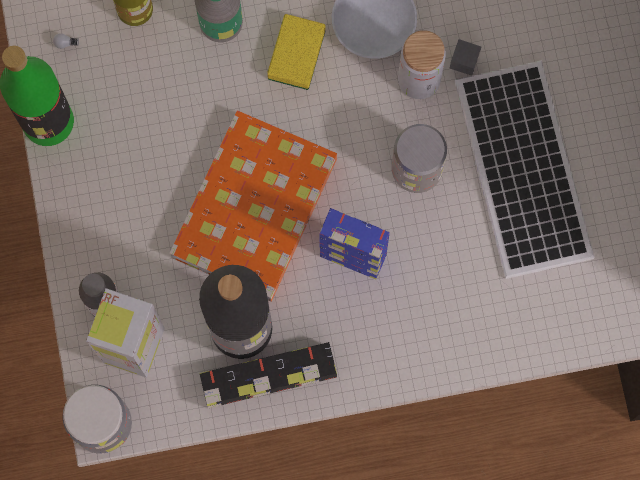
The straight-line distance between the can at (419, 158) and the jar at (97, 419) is 1.9 ft.
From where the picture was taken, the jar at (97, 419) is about 8.2 ft away.
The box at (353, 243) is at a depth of 8.3 ft.
